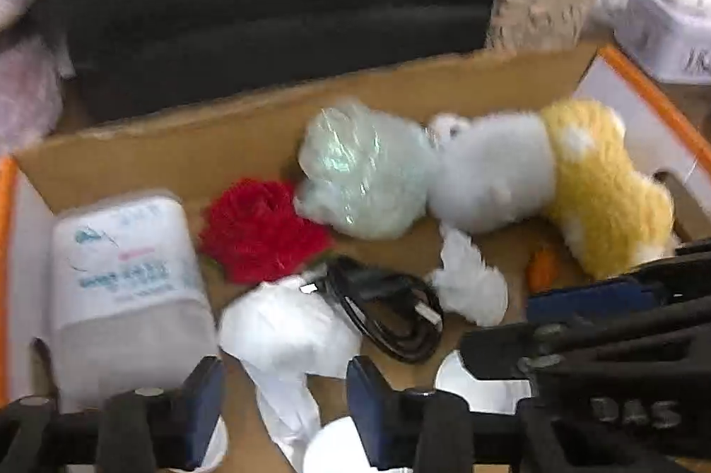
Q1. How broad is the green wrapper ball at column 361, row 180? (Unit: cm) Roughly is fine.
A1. 6 centimetres

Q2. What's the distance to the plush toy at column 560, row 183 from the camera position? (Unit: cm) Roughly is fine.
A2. 23 centimetres

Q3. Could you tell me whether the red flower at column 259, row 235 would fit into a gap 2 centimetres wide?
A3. no

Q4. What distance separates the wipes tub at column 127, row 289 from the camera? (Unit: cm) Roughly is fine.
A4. 20 centimetres

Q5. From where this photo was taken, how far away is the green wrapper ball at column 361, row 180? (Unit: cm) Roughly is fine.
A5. 22 centimetres

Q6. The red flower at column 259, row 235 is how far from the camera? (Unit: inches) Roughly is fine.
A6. 9 inches

